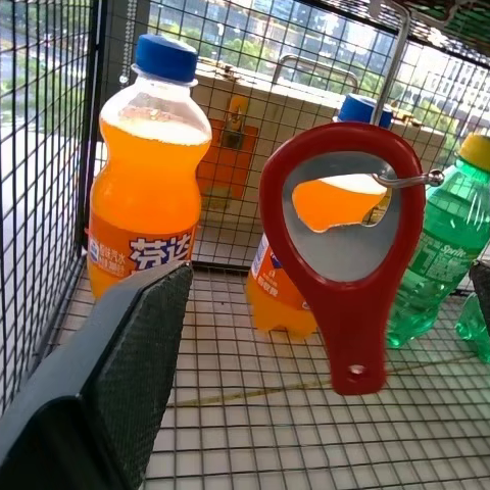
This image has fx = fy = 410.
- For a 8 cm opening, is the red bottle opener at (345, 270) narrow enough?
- yes
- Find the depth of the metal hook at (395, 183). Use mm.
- 107 mm
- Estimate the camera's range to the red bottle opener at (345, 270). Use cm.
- 12.1 cm
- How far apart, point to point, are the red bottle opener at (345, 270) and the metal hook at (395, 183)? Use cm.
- 3.0 cm
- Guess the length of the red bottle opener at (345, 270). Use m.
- 0.067 m
